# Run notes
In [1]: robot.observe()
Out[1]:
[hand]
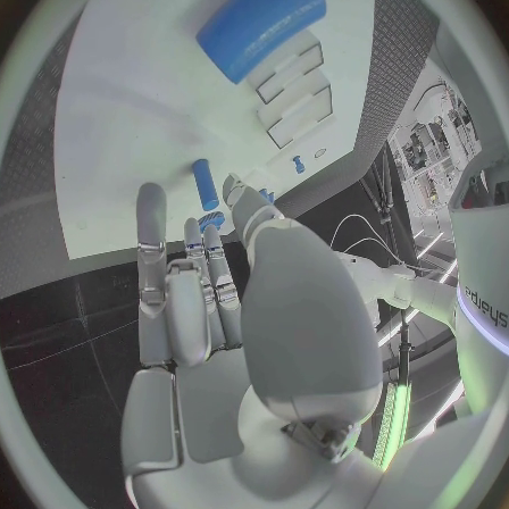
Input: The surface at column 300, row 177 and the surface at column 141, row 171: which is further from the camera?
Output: the surface at column 300, row 177
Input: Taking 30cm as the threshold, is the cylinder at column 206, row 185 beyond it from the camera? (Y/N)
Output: N
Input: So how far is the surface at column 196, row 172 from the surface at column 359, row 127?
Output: about 27.8cm
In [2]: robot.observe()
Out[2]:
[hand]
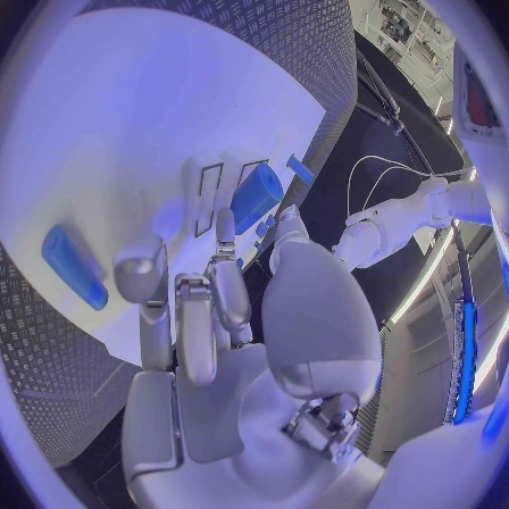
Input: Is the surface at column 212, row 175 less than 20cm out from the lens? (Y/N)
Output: Y
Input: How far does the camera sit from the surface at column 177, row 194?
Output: about 9.6cm
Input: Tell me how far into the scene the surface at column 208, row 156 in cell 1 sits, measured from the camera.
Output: about 14.7cm
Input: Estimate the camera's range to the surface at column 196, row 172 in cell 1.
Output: about 13.1cm
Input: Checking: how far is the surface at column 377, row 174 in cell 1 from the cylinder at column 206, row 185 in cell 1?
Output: about 88.3cm
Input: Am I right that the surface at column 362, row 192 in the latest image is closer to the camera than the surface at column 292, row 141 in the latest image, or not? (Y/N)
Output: N
